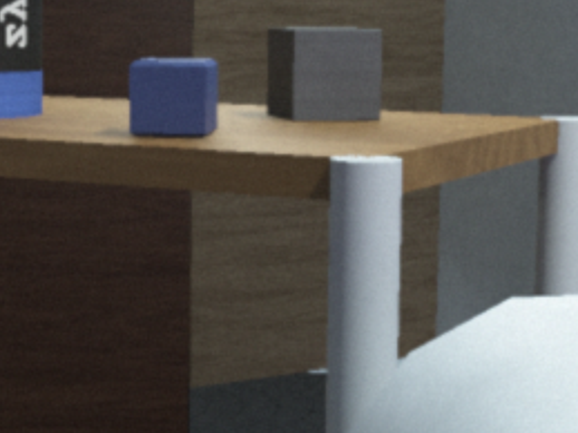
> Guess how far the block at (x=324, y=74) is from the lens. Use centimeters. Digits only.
52.3
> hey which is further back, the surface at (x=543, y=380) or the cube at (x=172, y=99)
cube at (x=172, y=99)
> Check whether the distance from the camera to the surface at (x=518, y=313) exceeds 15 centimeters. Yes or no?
Yes
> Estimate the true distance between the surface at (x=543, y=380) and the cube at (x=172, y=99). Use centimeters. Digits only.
18.8
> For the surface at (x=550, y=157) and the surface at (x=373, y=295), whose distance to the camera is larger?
surface at (x=550, y=157)
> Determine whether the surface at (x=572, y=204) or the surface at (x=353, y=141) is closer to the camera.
surface at (x=353, y=141)
